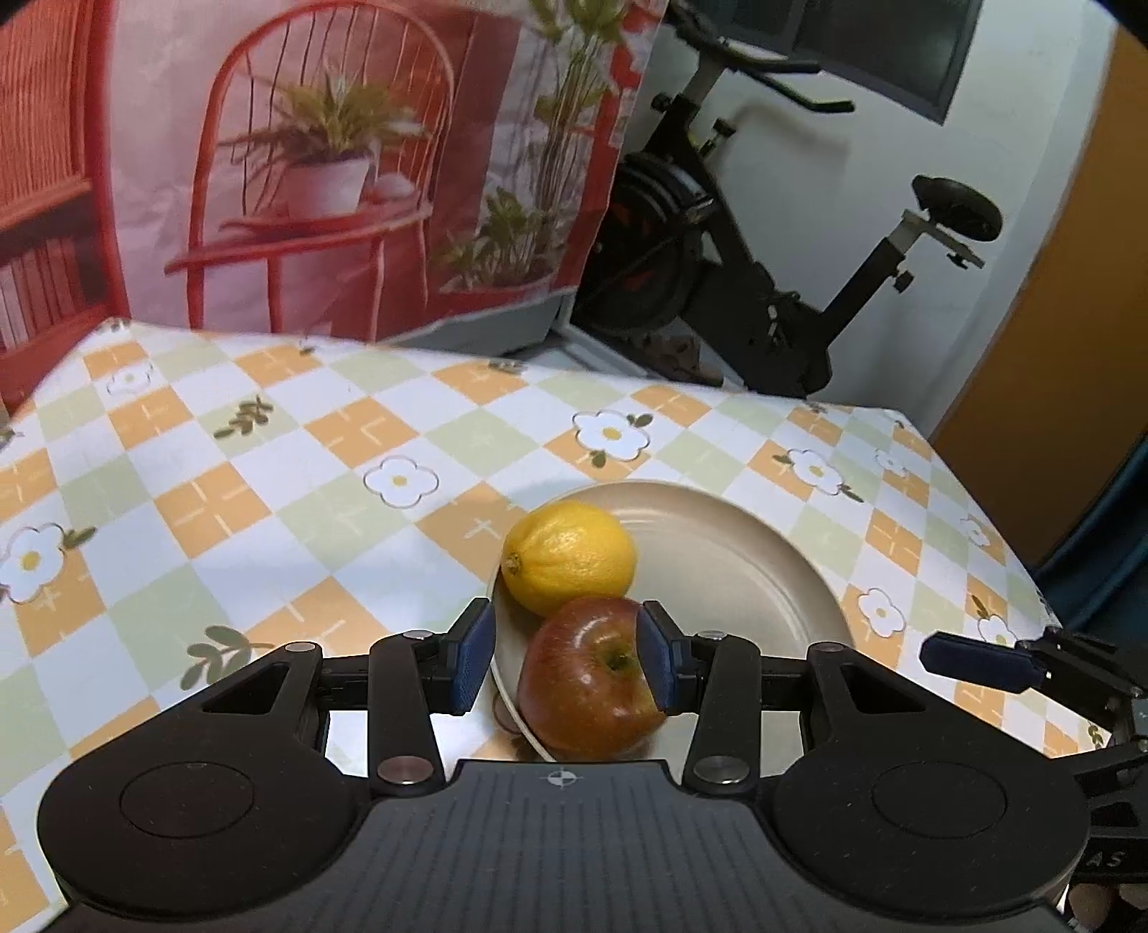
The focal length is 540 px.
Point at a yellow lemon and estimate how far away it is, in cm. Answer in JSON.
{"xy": [569, 555], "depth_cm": 21.9}
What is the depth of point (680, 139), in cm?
105.4
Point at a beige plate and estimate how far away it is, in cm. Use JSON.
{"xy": [747, 568], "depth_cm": 30.5}
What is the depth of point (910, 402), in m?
1.23
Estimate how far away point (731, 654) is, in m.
0.10
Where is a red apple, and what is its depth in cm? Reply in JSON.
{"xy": [593, 675], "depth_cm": 17.8}
